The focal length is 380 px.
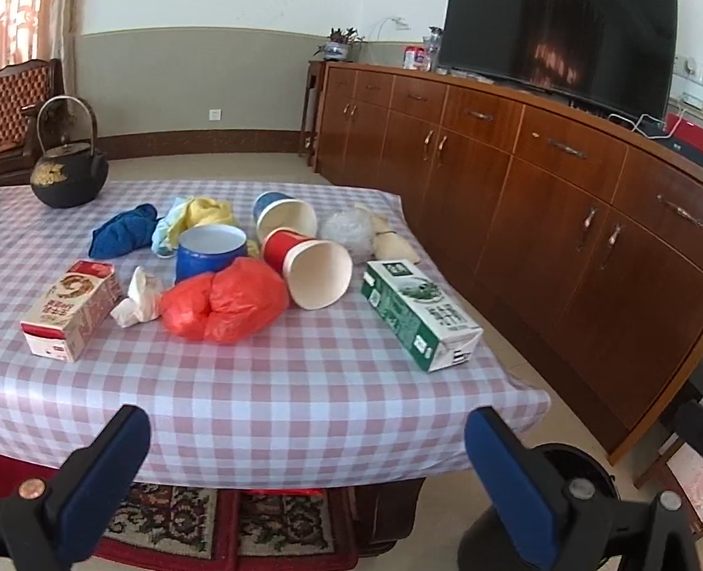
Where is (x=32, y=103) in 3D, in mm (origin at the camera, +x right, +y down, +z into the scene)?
(-2021, -1253, 1559)

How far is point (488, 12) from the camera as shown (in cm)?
127.5

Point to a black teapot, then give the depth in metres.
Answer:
(69,177), 0.451 metres

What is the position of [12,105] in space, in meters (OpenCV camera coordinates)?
(-2.166, -1.255, 1.485)

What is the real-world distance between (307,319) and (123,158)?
268.4cm

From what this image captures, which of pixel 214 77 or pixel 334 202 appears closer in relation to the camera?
pixel 334 202

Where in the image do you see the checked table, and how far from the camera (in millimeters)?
(253, 392), 263 millimeters

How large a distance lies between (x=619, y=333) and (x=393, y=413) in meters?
0.860

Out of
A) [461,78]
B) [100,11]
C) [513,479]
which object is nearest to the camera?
[513,479]

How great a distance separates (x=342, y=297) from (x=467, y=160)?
1073 millimetres

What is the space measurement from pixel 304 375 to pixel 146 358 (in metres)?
0.130

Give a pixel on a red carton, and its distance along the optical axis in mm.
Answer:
(69, 309), 248 mm

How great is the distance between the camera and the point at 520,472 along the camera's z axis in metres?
0.078

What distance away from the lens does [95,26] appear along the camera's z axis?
1.654m

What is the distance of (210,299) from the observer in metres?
0.291

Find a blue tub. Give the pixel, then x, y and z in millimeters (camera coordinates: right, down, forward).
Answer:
(210, 248), at (-132, -36, 334)

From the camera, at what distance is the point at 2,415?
20.4 cm

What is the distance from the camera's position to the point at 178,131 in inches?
92.64

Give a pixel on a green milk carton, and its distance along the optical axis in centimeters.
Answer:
(418, 312), 31.9 centimeters

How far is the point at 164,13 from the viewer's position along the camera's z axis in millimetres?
1841

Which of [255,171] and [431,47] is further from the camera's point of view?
[255,171]

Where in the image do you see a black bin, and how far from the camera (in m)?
(505, 548), 0.420 m

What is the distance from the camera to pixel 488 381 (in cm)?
31.6
